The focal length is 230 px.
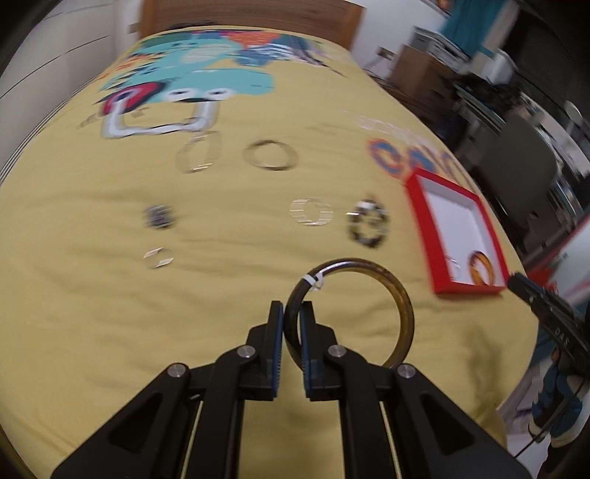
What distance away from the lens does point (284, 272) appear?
22.1cm

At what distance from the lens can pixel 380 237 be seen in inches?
10.60

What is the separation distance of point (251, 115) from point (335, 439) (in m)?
0.48

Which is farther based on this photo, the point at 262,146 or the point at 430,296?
the point at 262,146

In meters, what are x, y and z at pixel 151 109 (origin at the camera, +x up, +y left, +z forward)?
(0.279, 0.282, 0.326)

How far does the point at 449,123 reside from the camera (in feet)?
4.01

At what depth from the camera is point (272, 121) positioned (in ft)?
1.17

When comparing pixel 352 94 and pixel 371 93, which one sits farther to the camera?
pixel 371 93

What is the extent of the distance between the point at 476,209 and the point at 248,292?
1.556 ft

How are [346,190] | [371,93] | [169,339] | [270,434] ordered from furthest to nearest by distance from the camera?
[371,93]
[346,190]
[169,339]
[270,434]

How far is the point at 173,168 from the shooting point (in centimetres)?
25.8

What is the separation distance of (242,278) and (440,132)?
1895 mm

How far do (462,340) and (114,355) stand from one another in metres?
0.40

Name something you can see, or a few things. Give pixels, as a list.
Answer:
- black beaded bracelet [368, 223]
- silver bangle [312, 212]
- bed [92, 313]
- dark amber bangle [401, 301]

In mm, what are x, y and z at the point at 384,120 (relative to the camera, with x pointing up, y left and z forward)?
(351, -251, 510)

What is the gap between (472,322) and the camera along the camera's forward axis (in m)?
0.24

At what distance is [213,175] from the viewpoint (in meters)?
0.26

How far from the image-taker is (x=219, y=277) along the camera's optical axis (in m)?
0.20
